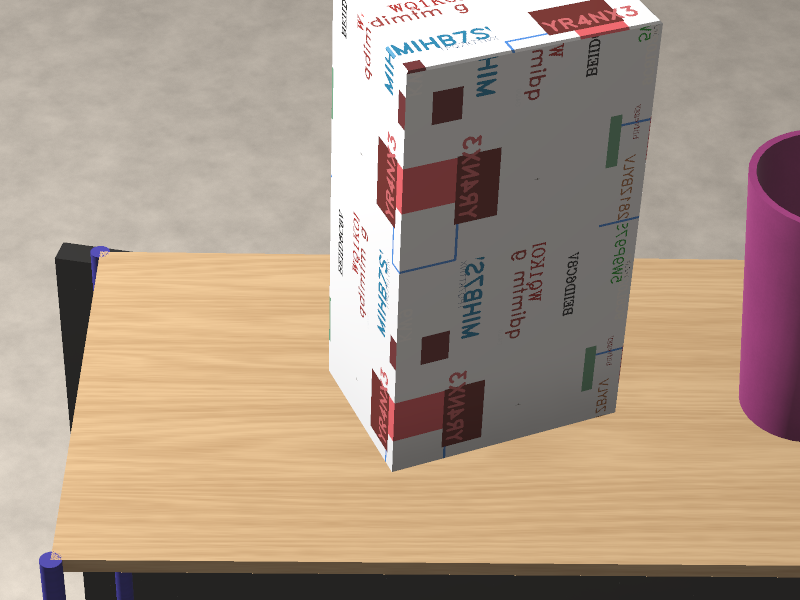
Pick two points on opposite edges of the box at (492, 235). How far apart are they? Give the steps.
Actual size ~ 11.7 cm
Edges: (330, 233), (636, 237)
Size in pixels = sqrt((636 - 330)**2 + (237 - 233)**2) = 306 px
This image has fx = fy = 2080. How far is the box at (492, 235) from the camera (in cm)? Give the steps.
Distance from the camera = focal length * actual size / size in pixels = 2080 * 11.7 / 306 = 79.5 cm
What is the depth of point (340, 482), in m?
0.791
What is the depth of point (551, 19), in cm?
71.7
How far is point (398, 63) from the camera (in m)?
0.692
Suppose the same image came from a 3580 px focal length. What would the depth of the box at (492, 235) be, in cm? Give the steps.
Distance from the camera = focal length * actual size / size in pixels = 3580 * 11.7 / 306 = 136.9 cm
